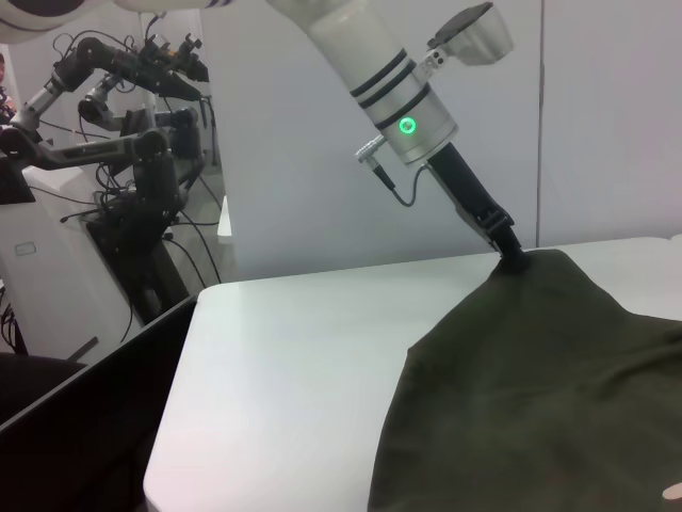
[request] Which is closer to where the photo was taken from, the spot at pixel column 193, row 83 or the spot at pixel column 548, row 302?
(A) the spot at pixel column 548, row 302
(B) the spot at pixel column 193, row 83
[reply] (A) the spot at pixel column 548, row 302
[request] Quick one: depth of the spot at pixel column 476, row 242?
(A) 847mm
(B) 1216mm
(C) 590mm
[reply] (A) 847mm
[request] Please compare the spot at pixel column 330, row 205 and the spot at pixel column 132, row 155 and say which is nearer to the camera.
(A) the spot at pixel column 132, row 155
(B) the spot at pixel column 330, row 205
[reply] (B) the spot at pixel column 330, row 205
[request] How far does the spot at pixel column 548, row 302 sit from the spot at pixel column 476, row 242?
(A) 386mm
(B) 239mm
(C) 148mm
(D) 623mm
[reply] (B) 239mm
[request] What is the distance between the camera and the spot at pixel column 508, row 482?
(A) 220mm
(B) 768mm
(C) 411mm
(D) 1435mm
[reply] (C) 411mm
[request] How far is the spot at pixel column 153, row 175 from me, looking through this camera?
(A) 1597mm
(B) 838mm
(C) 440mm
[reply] (A) 1597mm
